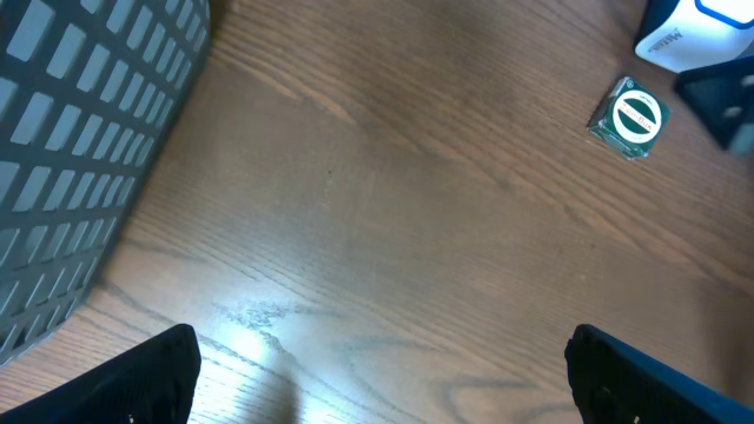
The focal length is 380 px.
how far left right up down to get on the grey slatted basket at <83, 141>
(1) 0.18 m right, then 0.01 m up
(2) 0.18 m left, then 0.01 m up
2
How much more must the gripper move forward for its fingers to be level with the grey slatted basket at <83, 141>?
(1) 0.07 m
(2) 0.15 m
2
